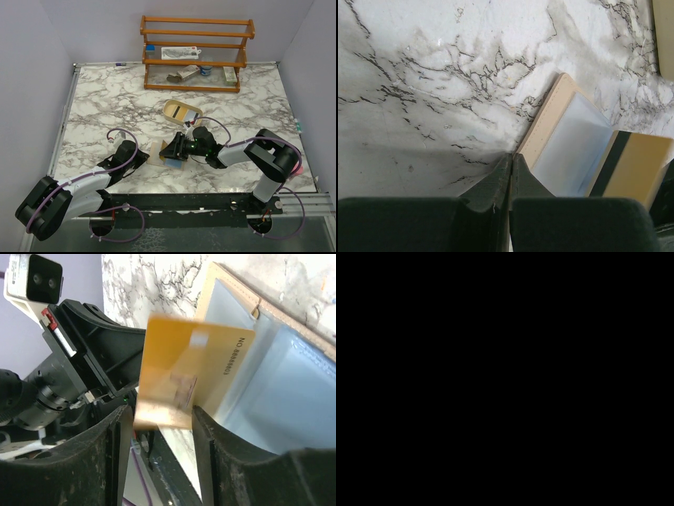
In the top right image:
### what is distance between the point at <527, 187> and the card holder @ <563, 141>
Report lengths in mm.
About 104 mm, straight-line.

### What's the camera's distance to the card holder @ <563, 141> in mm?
Maybe 183 mm.

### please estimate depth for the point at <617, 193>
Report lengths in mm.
I'd estimate 159 mm.

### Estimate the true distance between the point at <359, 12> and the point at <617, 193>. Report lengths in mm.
Straight line: 178 mm.

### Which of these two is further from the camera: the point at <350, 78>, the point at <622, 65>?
The point at <622, 65> is farther.

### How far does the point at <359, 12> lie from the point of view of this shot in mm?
About 88 mm.

